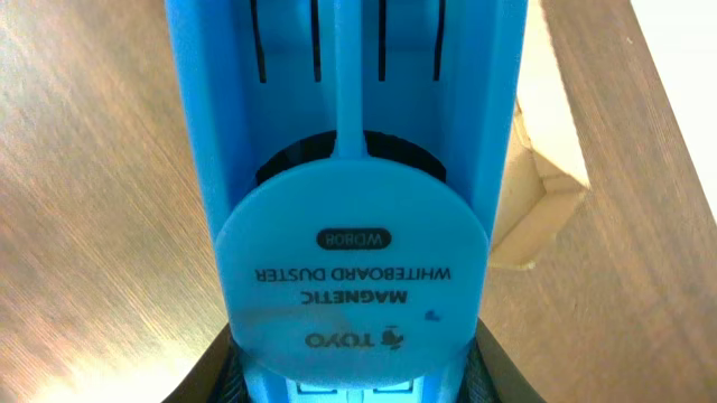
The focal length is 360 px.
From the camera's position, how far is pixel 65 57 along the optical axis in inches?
11.61

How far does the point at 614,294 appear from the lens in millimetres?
430

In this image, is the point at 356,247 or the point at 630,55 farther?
the point at 630,55

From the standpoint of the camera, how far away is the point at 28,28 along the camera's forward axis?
28.8 cm

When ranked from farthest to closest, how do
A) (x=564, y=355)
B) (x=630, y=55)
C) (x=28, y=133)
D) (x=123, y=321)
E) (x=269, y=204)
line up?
(x=564, y=355) > (x=630, y=55) > (x=123, y=321) > (x=28, y=133) > (x=269, y=204)

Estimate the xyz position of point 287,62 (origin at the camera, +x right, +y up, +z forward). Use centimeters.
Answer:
(-1.3, 2.7, 7.0)

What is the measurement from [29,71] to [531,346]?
0.555m

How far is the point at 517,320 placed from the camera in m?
0.408

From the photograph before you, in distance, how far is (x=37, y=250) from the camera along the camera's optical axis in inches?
12.13

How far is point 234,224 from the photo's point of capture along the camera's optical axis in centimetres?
6.2

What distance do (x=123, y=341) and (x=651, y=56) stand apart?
2.031ft

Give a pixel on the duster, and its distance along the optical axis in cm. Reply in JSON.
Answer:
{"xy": [353, 224], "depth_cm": 6.2}

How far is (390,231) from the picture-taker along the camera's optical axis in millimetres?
63

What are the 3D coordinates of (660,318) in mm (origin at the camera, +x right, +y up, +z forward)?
(379, -147, 447)

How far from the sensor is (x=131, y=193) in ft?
1.038

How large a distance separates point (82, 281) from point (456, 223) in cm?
37.0

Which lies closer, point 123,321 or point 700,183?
point 123,321

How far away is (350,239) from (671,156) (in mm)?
519
